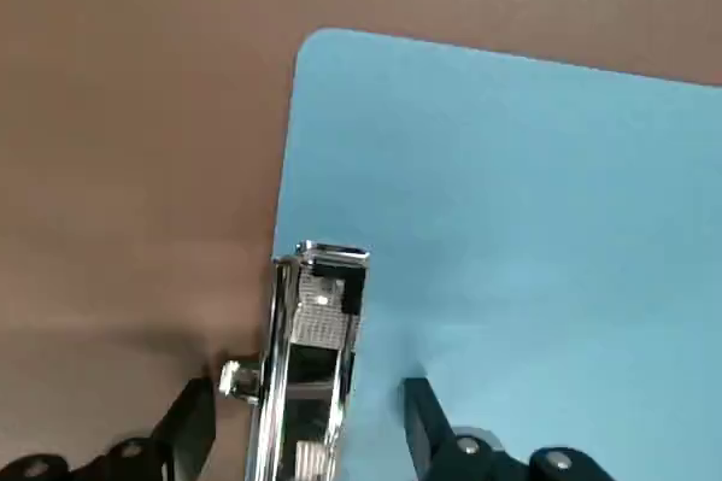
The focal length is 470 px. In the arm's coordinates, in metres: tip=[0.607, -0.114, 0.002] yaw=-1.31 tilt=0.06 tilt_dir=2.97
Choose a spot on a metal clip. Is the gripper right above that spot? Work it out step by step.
Metal clip: at (312, 334)
Spot straight below the gripper: (312, 390)
Offset right in the picture ≈ 0.002 m
Offset up in the picture ≈ 0.025 m
Picture right, in the arm's axes = (cos(yaw), sin(yaw)) = (cos(-1.31), sin(-1.31)) = (0.258, -0.966)
Picture up, in the arm's axes = (-sin(yaw), cos(yaw)) = (0.966, 0.258)
Move = offset right × picture right + offset up × picture up = 0.002 × (0.258, -0.966) + 0.025 × (0.966, 0.258) = (0.025, 0.005) m
Goal = tip + move = (0.607, -0.114) + (0.025, 0.005) = (0.632, -0.109) m
Length of the move = √(0.025² + 0.005²) = 0.025 m
Lined up (within 0.02 m)? 0.025 ≥ 0.02, so no
